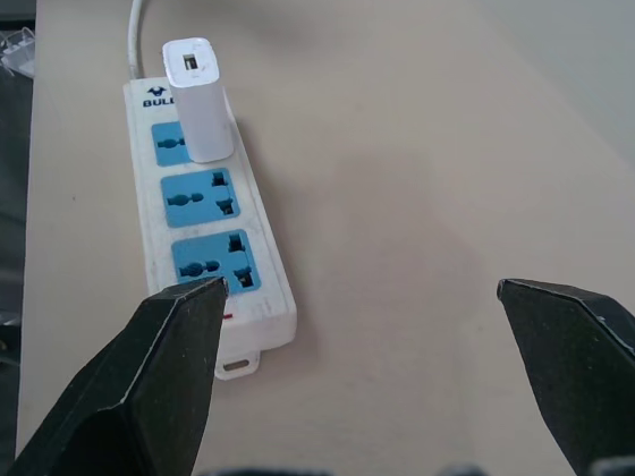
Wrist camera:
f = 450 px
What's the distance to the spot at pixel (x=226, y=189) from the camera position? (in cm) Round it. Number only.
21
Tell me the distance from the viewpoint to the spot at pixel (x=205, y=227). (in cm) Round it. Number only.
19
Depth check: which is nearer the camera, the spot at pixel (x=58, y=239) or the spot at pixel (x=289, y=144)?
spot at pixel (x=58, y=239)
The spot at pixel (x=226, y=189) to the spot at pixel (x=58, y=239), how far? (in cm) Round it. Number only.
9
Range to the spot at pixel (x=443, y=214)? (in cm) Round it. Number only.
26
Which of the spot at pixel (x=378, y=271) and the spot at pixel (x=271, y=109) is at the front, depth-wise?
spot at pixel (x=378, y=271)
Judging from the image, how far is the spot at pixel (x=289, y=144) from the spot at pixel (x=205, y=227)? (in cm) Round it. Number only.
11
